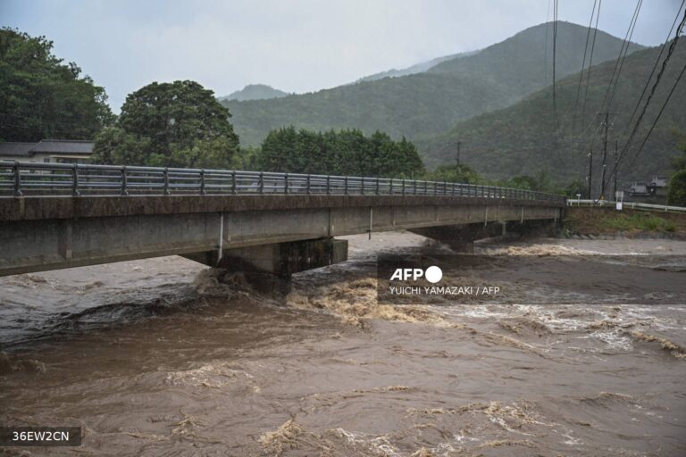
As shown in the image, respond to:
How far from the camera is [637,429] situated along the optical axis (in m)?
9.94

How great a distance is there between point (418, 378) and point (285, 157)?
66678mm

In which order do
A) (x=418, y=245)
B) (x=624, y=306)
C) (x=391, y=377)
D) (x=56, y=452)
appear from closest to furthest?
(x=56, y=452)
(x=391, y=377)
(x=624, y=306)
(x=418, y=245)

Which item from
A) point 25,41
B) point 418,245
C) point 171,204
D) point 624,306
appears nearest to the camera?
point 171,204

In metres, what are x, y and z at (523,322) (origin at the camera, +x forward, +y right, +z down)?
(17.70, 5.56, 2.90)

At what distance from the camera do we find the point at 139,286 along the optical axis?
2128cm

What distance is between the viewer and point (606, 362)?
13945 millimetres

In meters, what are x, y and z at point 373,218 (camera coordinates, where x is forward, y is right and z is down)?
(27.02, 1.45, -0.48)

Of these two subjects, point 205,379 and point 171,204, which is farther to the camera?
point 171,204

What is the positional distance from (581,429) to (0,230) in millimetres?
11511

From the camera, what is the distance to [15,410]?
31.6 ft

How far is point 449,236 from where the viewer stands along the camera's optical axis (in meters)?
41.9

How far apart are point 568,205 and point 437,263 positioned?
36190mm

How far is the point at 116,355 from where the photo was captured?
12.9m

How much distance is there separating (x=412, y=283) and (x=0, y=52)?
195 ft

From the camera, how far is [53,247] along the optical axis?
12.5 metres

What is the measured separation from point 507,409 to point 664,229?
5475 centimetres

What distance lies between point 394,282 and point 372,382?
1355 centimetres

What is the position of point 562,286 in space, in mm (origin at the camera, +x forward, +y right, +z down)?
(26141, 9962, 2617)

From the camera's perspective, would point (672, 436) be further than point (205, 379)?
No

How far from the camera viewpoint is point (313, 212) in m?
22.2

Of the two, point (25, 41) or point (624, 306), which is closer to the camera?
point (624, 306)

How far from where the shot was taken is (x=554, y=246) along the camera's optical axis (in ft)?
155
